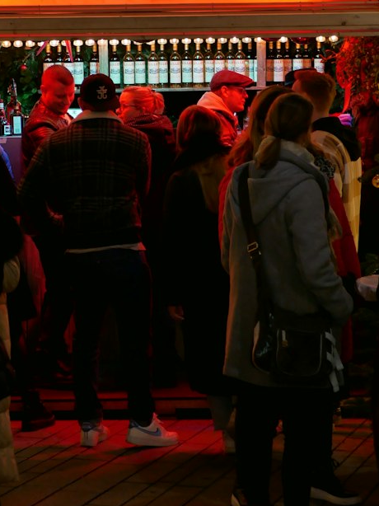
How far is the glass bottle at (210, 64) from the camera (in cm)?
1081.2
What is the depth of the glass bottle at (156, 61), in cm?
1085.2
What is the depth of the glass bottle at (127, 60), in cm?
1082.0
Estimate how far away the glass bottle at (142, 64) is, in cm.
1081.2
